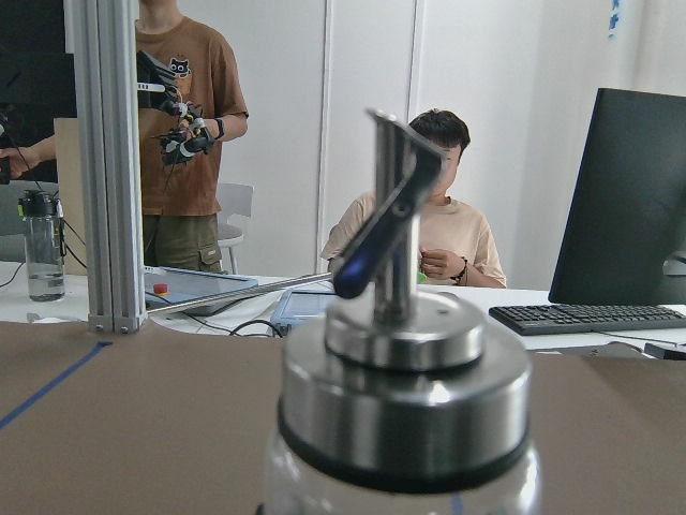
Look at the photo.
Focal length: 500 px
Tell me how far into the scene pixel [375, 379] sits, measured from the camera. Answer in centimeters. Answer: 20.5 cm
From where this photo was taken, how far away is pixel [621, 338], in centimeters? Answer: 101.0 cm
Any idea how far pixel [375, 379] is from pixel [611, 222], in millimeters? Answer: 656 mm
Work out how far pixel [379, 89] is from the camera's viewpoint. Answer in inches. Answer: 95.6 in
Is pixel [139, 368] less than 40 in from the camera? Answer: yes
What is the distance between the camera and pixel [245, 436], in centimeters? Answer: 44.1 cm
